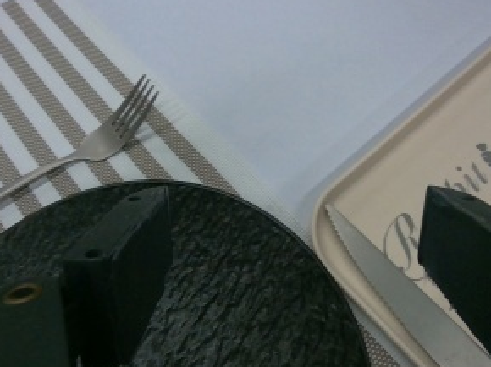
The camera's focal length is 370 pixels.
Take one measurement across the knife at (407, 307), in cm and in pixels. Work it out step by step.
Real size ~ 1.8 cm
Edges: (398, 317), (422, 293)
Size in pixels = sqrt((422 - 398)**2 + (317 - 293)**2) = 34 px
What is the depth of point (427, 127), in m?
0.237
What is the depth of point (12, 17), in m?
0.290
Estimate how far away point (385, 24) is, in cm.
28.1
